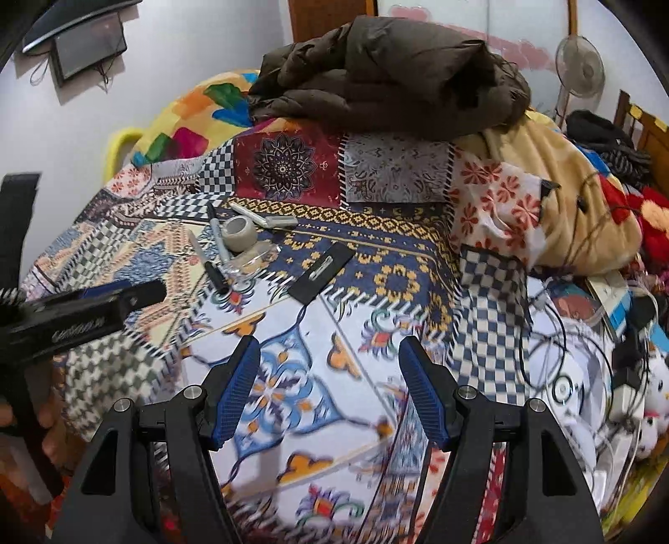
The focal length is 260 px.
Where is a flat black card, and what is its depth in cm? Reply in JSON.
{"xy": [321, 272], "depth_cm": 24.3}
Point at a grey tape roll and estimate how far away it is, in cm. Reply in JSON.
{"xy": [239, 233], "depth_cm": 25.7}
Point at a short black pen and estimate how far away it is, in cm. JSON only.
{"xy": [215, 274], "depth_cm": 25.4}
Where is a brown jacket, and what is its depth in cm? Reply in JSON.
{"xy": [389, 75], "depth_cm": 22.0}
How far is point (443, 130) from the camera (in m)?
0.270
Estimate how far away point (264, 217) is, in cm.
30.4
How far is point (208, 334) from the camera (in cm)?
21.7
